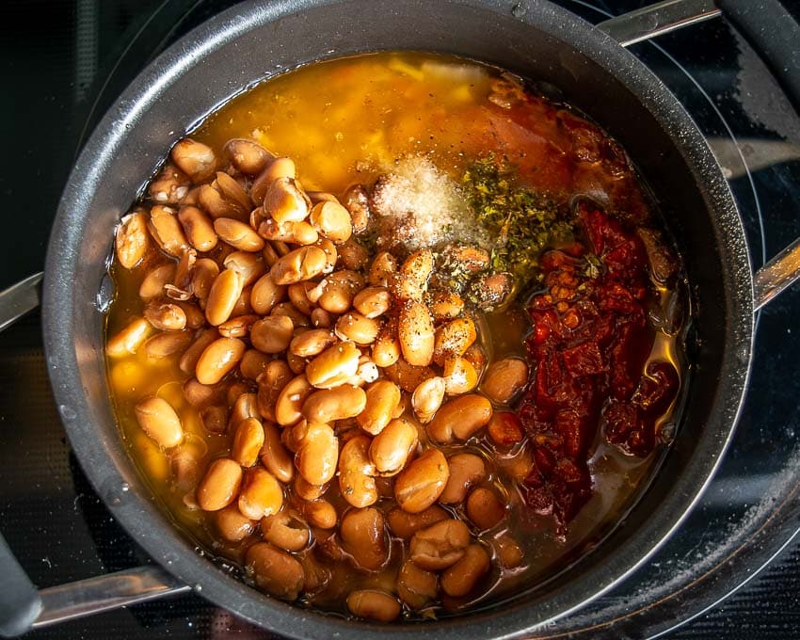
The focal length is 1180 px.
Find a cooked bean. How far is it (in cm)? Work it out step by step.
Location: (357, 472)
Endpoints: (354, 438), (360, 506)
Apparent span = sqrt((360 - 354)^2 + (506 - 438)^2) = 68 px
Actual span ≈ 2.0 cm
Distance = focal length * actual span / apparent span = 1180 * 2.0 / 68 = 34.7 cm
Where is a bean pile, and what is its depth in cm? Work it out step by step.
Location: (321, 387)
Endpoints: (170, 153), (464, 598)
Apparent span = sqrt((464 - 170)^2 + (598 - 153)^2) = 533 px
Actual span ≈ 15.8 cm
Distance = focal length * actual span / apparent span = 1180 * 15.8 / 533 = 35.0 cm
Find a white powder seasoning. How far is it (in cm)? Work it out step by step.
Location: (424, 208)
Endpoints: (376, 184), (489, 242)
Apparent span = sqrt((489 - 376)^2 + (242 - 184)^2) = 127 px
Actual span ≈ 4.0 cm
Distance = focal length * actual span / apparent span = 1180 * 4.0 / 127 = 37.2 cm
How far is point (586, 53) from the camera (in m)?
0.343
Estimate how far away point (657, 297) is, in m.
0.363
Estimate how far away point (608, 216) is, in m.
0.369
